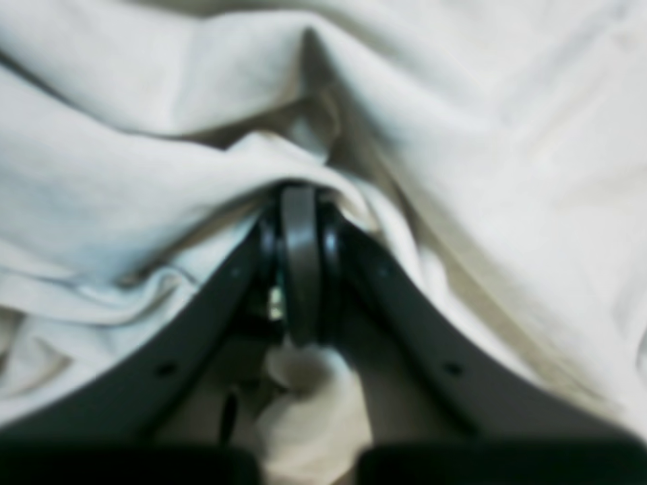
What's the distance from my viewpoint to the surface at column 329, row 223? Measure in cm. 9.7 cm
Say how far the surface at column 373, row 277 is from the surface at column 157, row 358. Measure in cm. 4.6 cm
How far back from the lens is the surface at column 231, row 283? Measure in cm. 8.0 cm
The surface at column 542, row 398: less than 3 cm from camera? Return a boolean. False
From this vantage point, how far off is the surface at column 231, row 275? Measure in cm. 8.3 cm
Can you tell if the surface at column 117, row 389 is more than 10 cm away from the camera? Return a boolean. False
